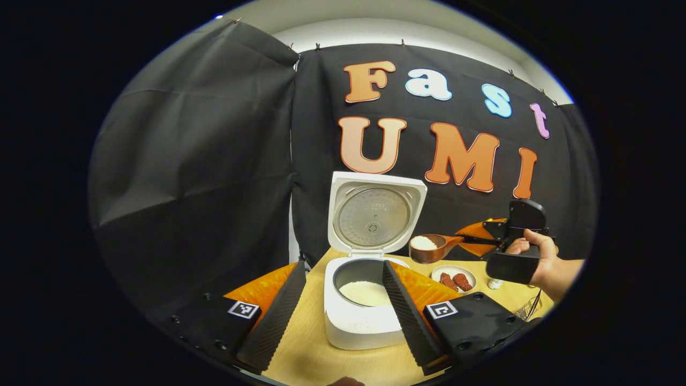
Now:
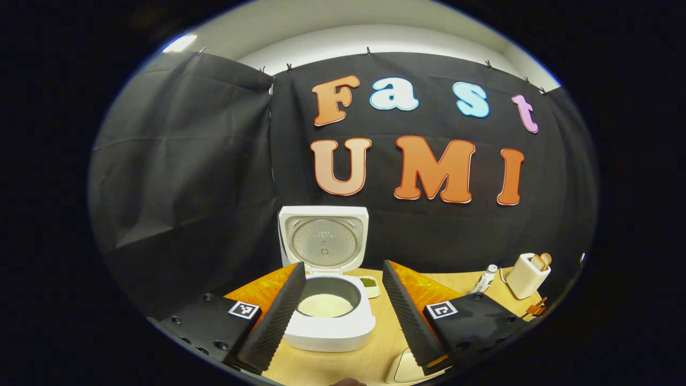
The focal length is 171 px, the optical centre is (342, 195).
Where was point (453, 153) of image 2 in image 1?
[480, 144]
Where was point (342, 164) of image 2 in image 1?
[372, 142]
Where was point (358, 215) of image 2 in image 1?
[418, 186]
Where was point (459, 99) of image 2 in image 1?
[486, 98]
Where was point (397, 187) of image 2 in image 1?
[428, 170]
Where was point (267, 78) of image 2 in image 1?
[293, 54]
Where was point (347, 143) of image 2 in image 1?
[381, 122]
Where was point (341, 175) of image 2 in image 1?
[371, 153]
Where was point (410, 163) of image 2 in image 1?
[442, 148]
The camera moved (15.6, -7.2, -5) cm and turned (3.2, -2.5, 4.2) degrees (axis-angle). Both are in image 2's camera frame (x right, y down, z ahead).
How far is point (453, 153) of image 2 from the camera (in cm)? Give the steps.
In image 1: (480, 144)
Lens distortion: too large to triangulate
Depth ≈ 57.6 cm
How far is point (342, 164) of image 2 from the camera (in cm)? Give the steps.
In image 1: (372, 142)
Lens distortion: too large to triangulate
Depth ≈ 80.6 cm
